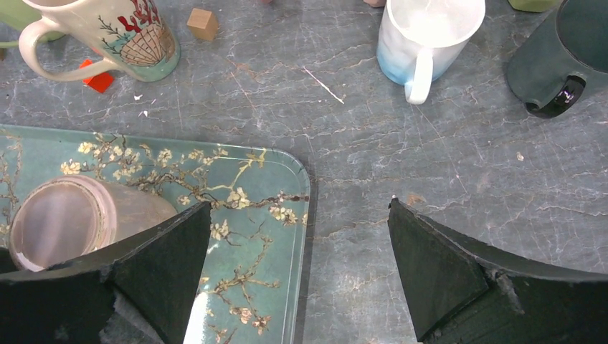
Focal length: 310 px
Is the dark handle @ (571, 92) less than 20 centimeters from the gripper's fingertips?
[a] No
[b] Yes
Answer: a
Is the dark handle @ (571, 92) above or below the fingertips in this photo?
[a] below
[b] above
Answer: b
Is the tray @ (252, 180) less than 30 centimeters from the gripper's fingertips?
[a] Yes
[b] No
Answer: a
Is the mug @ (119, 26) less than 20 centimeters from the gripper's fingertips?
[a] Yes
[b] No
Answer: b
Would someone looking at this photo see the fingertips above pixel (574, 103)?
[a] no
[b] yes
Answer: a
